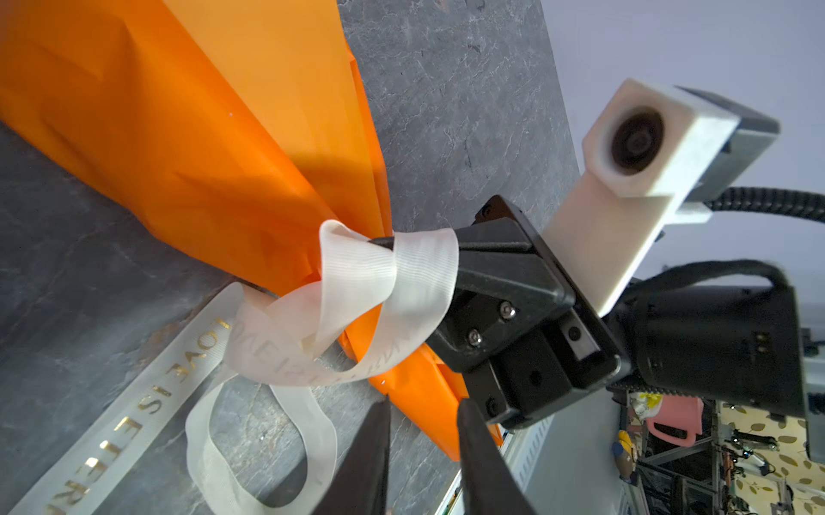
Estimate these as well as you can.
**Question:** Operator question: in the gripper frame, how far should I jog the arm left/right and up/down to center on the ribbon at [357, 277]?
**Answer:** Aligning the claw with the ribbon at [357, 277] in the gripper's frame takes 1.9 centimetres left and 3.8 centimetres up.

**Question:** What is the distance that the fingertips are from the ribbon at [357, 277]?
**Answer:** Straight-line range from the fingertips to the ribbon at [357, 277]: 4.7 centimetres.

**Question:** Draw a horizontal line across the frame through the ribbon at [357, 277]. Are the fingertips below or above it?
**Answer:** The fingertips appear below the ribbon at [357, 277] in the frame.

